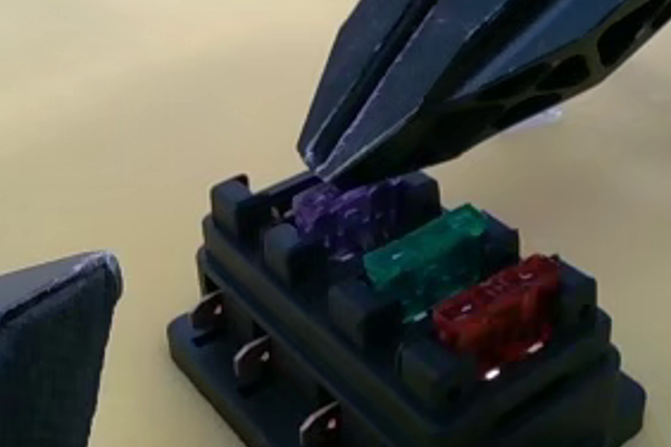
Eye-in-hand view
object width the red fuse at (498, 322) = 1.2 centimetres
